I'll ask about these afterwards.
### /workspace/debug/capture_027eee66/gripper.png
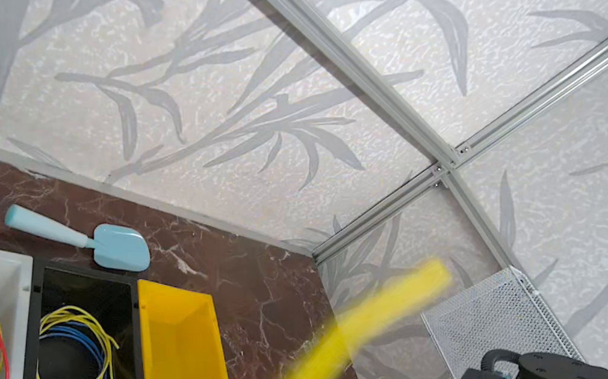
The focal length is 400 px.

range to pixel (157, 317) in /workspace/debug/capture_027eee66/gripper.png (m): 0.533
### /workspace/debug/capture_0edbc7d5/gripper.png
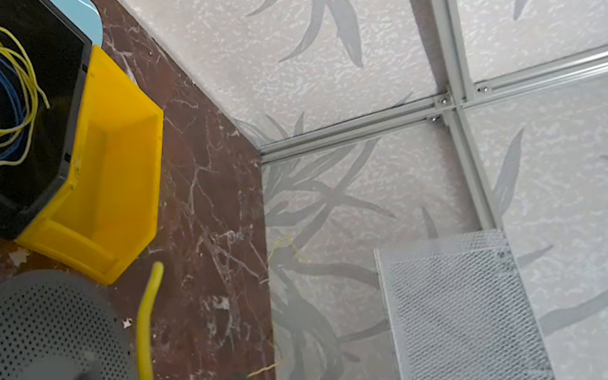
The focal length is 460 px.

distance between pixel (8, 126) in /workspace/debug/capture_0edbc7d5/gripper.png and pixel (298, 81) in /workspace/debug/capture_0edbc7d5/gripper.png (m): 0.591
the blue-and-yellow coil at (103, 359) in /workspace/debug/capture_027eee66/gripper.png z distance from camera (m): 0.431
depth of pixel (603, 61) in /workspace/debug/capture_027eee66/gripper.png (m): 0.851
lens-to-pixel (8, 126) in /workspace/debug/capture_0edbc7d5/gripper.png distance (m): 0.356
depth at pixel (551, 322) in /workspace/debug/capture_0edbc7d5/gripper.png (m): 0.824
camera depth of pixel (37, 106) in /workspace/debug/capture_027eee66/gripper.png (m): 0.505
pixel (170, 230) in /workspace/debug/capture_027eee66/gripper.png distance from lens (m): 0.679
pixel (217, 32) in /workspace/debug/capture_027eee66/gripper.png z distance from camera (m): 0.541
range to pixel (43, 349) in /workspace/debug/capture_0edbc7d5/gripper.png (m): 0.290
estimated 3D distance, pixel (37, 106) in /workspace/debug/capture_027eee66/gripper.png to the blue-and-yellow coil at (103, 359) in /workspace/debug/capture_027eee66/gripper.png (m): 0.325
